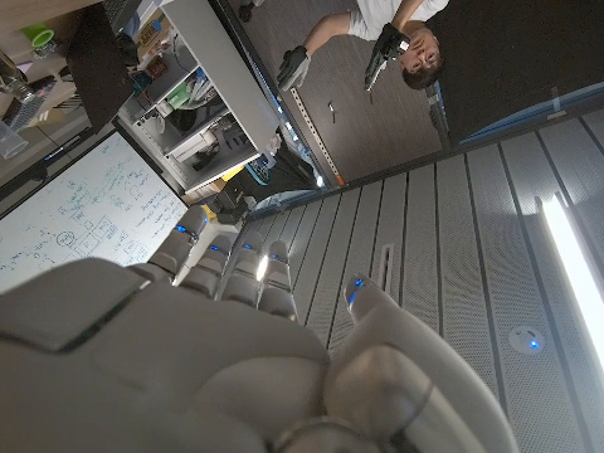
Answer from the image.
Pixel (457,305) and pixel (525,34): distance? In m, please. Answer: 1.27 m.
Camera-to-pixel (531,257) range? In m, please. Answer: 1.30 m.
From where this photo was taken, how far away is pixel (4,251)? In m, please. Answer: 1.38 m.
